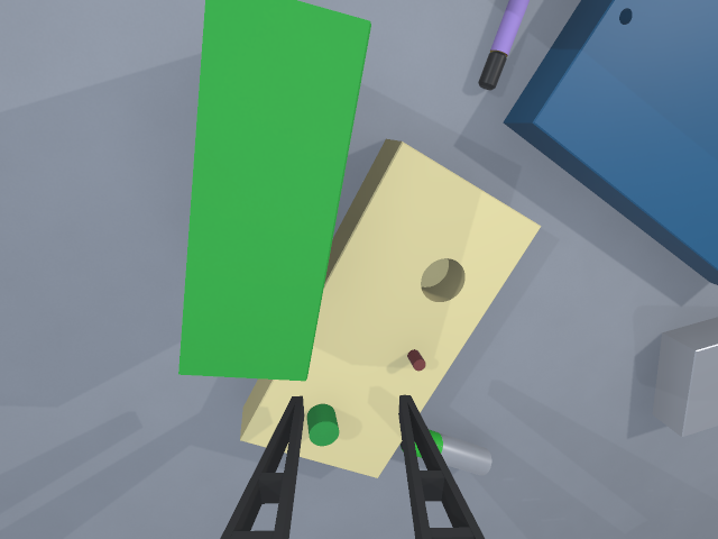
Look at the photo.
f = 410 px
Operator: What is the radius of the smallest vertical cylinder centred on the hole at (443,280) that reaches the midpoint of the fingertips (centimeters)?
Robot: 5.2 centimeters
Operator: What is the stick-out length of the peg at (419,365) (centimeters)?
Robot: 0.8 centimeters
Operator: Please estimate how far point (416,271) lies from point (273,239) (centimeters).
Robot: 7.9 centimeters
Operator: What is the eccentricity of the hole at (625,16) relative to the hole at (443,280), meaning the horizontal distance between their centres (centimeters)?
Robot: 11.3 centimeters
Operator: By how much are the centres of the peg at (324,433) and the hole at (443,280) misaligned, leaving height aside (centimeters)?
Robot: 7.7 centimeters
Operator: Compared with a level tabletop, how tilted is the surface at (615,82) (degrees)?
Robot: 0°
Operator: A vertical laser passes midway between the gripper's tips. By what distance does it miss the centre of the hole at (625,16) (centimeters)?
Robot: 16.1 centimeters
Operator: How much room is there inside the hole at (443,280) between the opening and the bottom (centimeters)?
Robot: 1.6 centimeters
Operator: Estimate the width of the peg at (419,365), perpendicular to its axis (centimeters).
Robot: 0.5 centimeters
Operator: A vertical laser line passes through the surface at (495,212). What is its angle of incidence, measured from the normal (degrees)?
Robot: 0°
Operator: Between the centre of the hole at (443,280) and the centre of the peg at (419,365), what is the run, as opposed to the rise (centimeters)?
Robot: 3.5 centimeters
